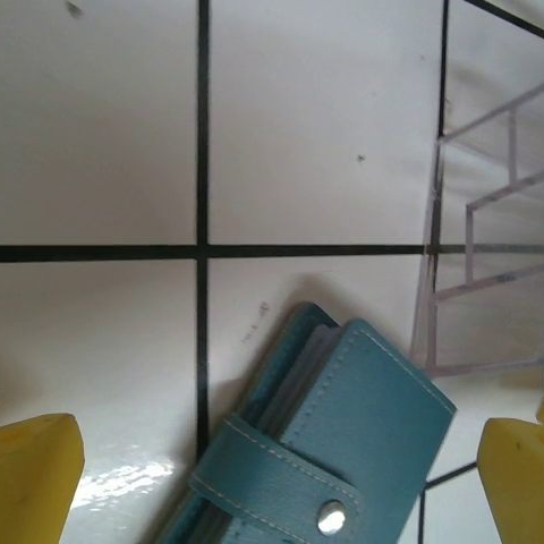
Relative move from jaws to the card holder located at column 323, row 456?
Right: 1.2cm / down: 3.1cm / forward: 2.3cm.
